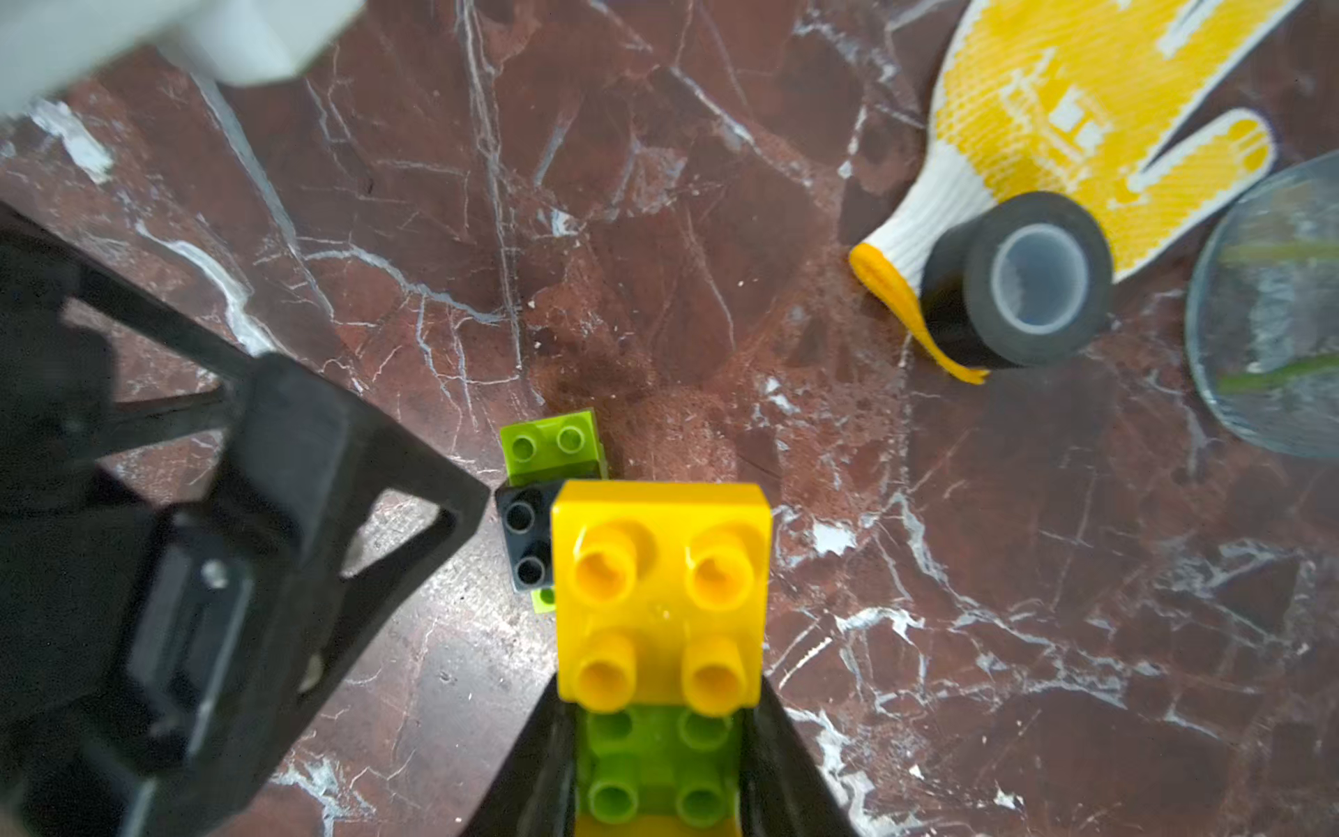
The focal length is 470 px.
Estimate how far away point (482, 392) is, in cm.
19.7
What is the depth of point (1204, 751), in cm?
23.7
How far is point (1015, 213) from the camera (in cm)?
17.2
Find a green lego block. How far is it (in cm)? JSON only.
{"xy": [551, 448], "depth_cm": 16.1}
